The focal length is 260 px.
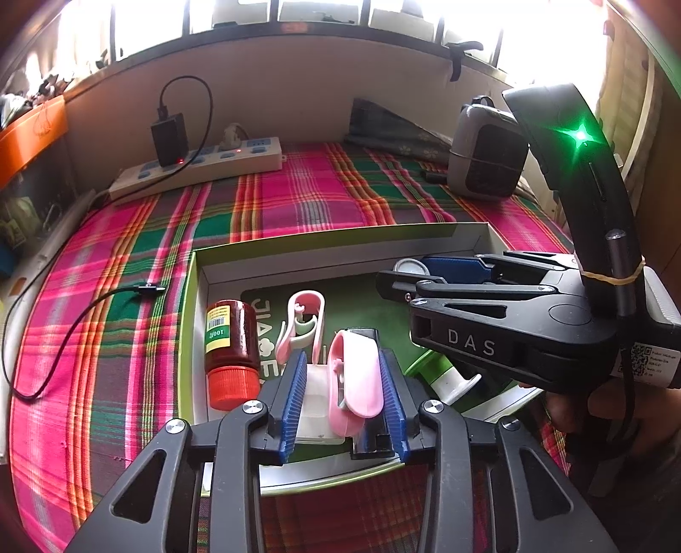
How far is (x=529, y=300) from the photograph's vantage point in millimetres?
82

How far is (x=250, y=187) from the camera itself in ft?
0.912

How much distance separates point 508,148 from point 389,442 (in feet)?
1.134

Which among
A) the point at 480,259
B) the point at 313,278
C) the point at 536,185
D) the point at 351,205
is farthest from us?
the point at 536,185

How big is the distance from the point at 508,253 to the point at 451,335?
0.108 metres

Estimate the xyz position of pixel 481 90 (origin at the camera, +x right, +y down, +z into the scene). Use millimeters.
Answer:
(276, -387, 344)

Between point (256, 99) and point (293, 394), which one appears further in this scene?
point (256, 99)

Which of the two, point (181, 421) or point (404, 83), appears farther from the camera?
point (404, 83)

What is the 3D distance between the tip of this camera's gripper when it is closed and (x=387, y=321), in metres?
0.056

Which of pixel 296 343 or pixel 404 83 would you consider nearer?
pixel 296 343

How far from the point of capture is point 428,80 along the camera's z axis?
1.073 feet

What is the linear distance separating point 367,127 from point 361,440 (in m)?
0.431

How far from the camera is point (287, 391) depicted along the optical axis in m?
0.088

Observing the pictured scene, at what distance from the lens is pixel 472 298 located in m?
0.105

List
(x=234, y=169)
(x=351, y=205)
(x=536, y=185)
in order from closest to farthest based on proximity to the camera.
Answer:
(x=351, y=205) < (x=234, y=169) < (x=536, y=185)

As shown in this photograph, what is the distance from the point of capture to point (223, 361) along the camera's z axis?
114 mm

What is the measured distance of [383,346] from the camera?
0.529 feet

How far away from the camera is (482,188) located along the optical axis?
0.956 feet

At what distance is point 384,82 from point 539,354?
446 mm

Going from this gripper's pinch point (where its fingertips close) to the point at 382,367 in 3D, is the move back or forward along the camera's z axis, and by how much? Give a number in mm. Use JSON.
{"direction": "back", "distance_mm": 25}

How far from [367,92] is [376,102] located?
0.024m

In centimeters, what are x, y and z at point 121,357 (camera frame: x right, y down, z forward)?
(-15.5, 4.8, 13.3)

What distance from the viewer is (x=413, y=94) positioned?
0.347 meters

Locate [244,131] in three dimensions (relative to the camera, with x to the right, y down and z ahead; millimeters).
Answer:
(-151, -251, 342)

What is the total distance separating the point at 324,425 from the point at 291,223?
0.177 m

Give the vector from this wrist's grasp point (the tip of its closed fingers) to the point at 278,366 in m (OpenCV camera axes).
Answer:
(-0.036, 0.010, 0.016)

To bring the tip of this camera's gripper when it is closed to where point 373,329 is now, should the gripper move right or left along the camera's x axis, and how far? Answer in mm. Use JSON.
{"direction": "right", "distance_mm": 22}
